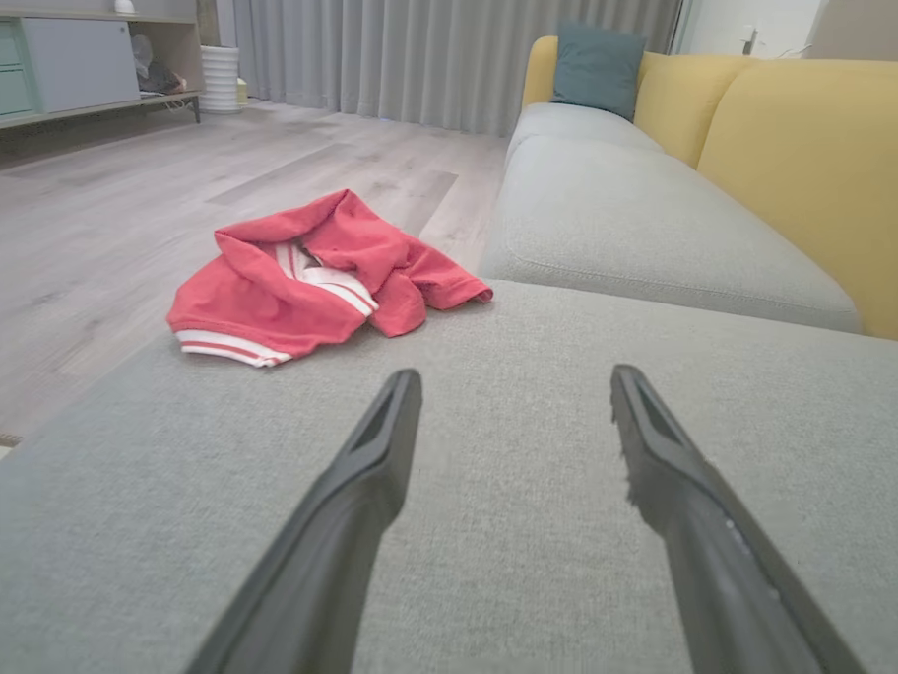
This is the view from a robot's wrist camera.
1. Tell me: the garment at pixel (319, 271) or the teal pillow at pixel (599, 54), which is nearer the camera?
the garment
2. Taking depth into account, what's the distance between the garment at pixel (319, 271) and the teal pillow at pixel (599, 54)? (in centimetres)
about 258.7 centimetres
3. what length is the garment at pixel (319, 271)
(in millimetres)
about 194 millimetres
